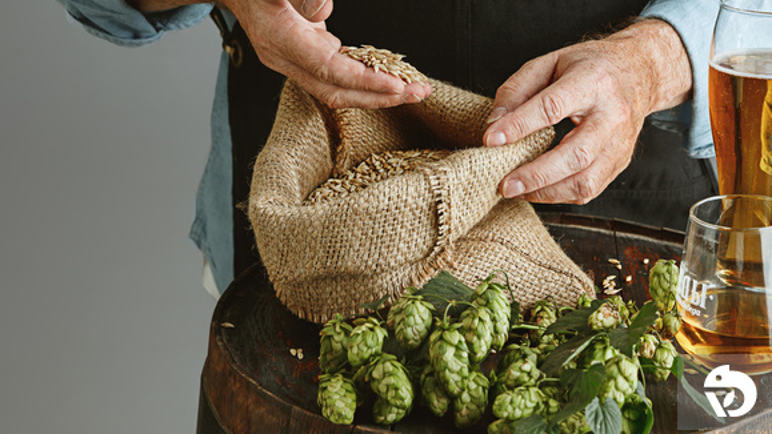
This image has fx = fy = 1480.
Question: Compare the depth of the beer glass of amber beer at (768, 91) and the green hop cone at (450, 358); which is closer to the camera?
Answer: The green hop cone.

Question: How far back from the lens is the burlap sack?
Answer: Approximately 107.7 centimetres.

Question: What is the longest dimension of the green hop cone at (450, 358)?
Answer: Approximately 4.7 centimetres.

